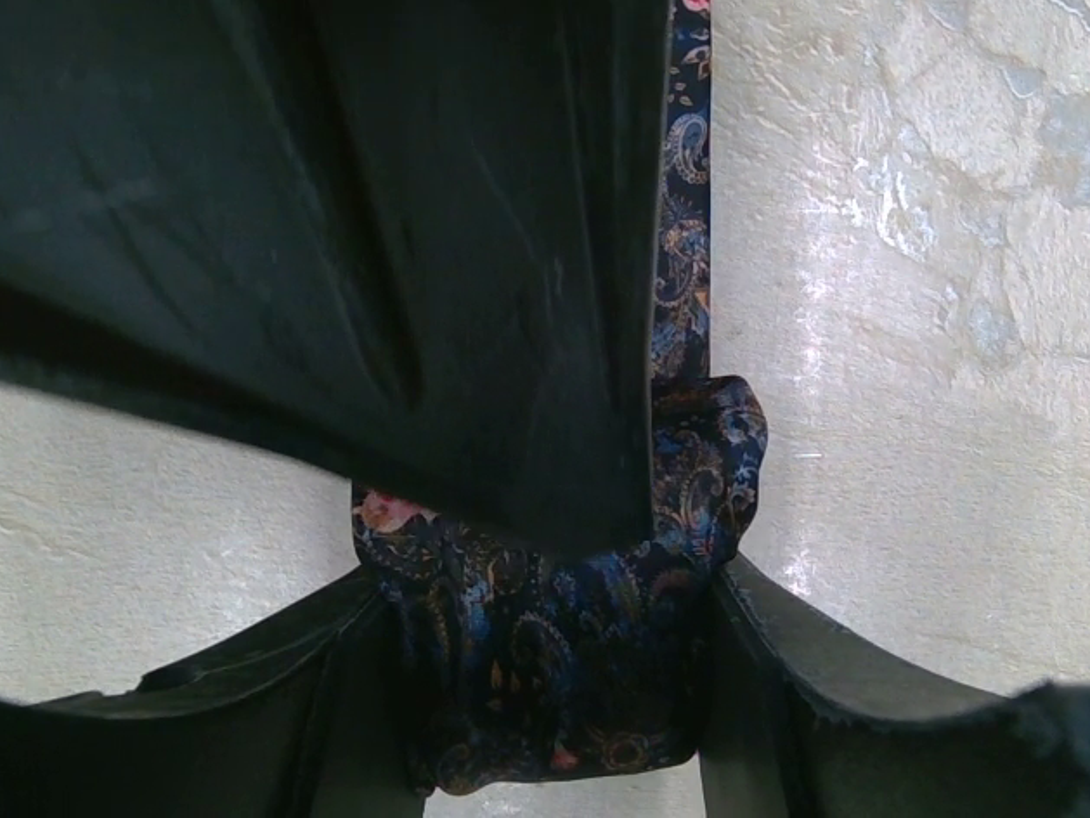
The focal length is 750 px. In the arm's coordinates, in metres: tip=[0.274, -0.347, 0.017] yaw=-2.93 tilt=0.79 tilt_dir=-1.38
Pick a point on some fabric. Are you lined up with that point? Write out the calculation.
Fabric: pixel (551, 649)
Spot straight below the gripper: (568, 528)
Gap right in the image ≈ -0.002 m
Gap up in the image ≈ -0.011 m
Image right, in the arm's axes = (cos(yaw), sin(yaw)) = (cos(-2.93), sin(-2.93)) = (-0.978, -0.210)
Image up, in the arm's axes = (-sin(yaw), cos(yaw)) = (0.210, -0.978)
Move = gap right · image right + gap up · image up = -0.002 · (-0.978, -0.210) + (-0.011) · (0.210, -0.978) = (0.000, 0.011) m
New position = tip + move = (0.274, -0.347) + (0.000, 0.011) = (0.274, -0.336) m
Distance to move = √(0.000² + 0.011²) = 0.011 m
Lined up (within 0.02 m)? 0.011 < 0.02, so yes
